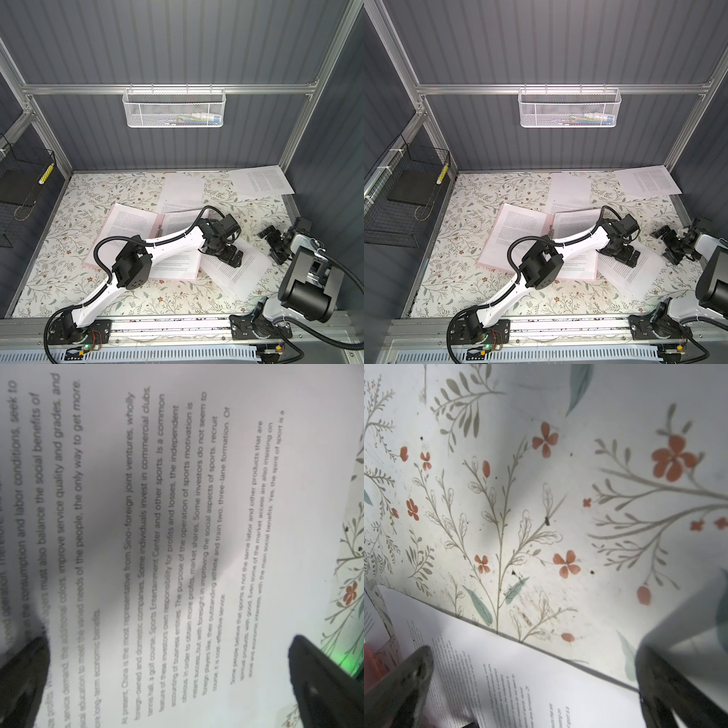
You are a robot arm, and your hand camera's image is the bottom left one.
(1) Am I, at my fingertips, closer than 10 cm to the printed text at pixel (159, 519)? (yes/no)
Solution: Yes
